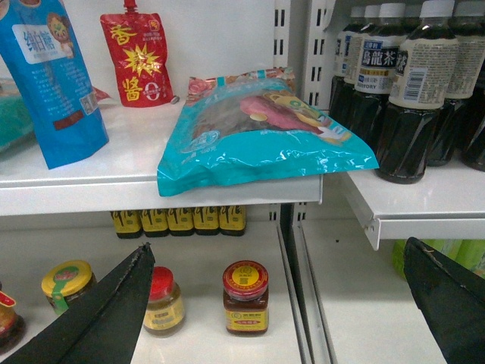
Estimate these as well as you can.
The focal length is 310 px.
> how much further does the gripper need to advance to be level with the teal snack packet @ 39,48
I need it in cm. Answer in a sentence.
Along the tool axis, the teal snack packet @ 39,48 sits beyond the tool tip by 25.6 centimetres.
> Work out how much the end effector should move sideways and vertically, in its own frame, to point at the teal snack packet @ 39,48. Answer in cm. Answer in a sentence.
The in-plane displacement from the gripper axis to the teal snack packet @ 39,48 amounts to 21.3 centimetres to the left and 3.7 centimetres up.
